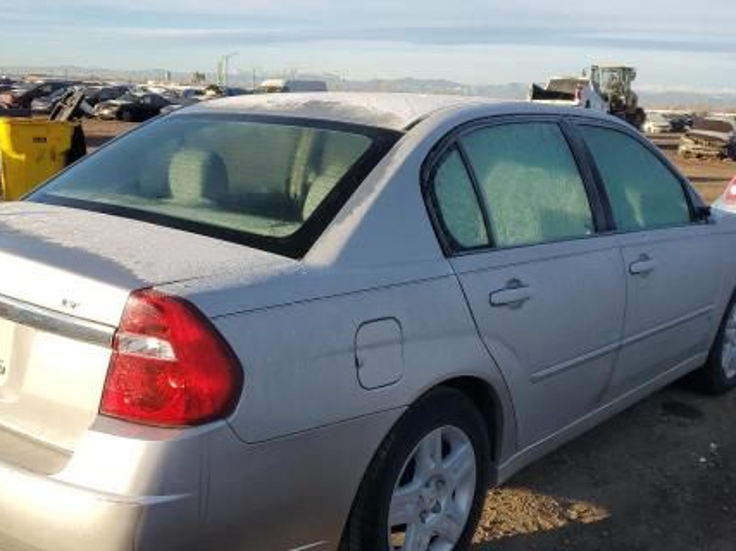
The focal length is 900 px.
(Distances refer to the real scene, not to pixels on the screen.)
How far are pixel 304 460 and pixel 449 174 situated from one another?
1202mm

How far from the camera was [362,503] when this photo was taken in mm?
2630

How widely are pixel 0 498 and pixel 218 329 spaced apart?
0.74 metres

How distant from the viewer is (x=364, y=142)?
120 inches

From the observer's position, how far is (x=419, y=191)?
116 inches

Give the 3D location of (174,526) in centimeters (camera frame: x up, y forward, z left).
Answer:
(-61, 214, 47)

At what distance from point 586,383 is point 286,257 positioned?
1.67 m

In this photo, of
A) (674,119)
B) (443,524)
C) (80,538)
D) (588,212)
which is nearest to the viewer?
(80,538)

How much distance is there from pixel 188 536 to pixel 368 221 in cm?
109

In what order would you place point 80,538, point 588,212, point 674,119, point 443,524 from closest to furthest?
point 80,538
point 443,524
point 588,212
point 674,119

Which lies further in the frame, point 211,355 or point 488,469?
point 488,469

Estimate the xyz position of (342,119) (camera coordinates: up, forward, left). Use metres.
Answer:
(0.55, 3.21, 0.09)

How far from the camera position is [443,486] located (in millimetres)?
2993

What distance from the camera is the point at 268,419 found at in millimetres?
2268

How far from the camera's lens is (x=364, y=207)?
9.09 feet

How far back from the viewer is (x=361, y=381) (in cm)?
251

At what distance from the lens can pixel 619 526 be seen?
3624 mm

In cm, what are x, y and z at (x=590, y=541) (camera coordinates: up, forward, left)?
(-104, 349, -87)

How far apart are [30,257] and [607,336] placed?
237cm

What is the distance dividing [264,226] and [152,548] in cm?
105

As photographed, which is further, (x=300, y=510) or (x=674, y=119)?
(x=674, y=119)

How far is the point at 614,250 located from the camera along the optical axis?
12.6 ft
